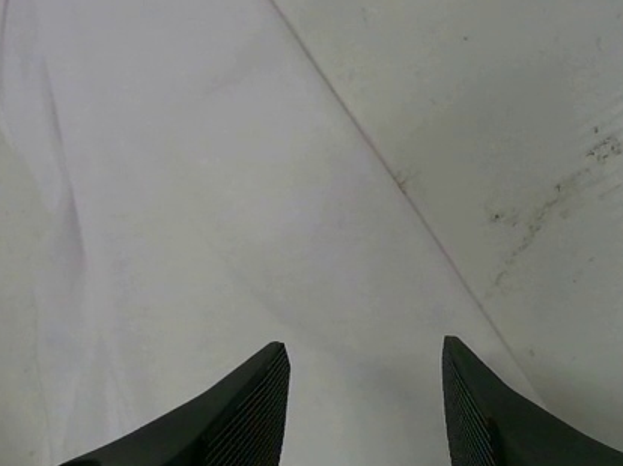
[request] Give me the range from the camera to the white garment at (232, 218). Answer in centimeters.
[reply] 24.0 cm
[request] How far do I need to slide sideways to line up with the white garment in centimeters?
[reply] left: 5.6 cm
